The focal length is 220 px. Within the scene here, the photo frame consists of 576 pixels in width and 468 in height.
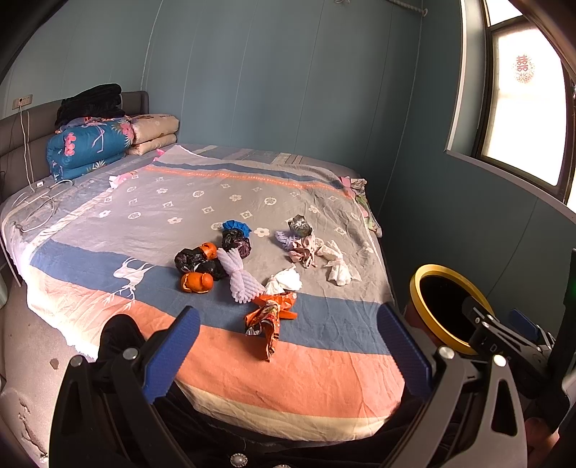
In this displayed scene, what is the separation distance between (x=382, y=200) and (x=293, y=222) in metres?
1.569

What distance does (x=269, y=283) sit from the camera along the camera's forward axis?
0.433 metres

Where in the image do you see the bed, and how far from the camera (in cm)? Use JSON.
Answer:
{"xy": [324, 367], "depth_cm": 30.8}

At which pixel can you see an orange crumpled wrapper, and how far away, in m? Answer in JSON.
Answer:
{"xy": [270, 316], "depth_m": 0.329}

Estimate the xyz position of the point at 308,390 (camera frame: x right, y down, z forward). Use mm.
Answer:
(30, 213, 270)

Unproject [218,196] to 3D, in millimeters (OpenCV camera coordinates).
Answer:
(-261, -182, 794)

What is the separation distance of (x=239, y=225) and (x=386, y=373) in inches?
19.87

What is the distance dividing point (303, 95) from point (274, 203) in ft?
4.415

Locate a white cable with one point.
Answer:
(36,212)

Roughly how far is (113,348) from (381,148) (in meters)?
2.016

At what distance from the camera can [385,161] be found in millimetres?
1681

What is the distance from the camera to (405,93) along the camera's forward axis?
1324mm

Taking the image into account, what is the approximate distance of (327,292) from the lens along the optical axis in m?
0.461

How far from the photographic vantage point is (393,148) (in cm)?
160.4

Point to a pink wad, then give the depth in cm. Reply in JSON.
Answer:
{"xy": [302, 248], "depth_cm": 55.6}

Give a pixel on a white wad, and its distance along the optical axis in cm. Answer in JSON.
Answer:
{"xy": [338, 268], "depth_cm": 51.4}

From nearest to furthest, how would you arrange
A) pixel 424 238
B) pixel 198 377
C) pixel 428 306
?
1. pixel 198 377
2. pixel 428 306
3. pixel 424 238

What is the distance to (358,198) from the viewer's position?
100.9cm

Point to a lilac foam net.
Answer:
[240,277]

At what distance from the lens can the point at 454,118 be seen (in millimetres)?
738

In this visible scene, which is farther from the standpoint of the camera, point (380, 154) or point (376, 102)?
point (380, 154)

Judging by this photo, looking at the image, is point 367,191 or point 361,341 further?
point 367,191

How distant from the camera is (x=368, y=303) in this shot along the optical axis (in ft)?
1.444
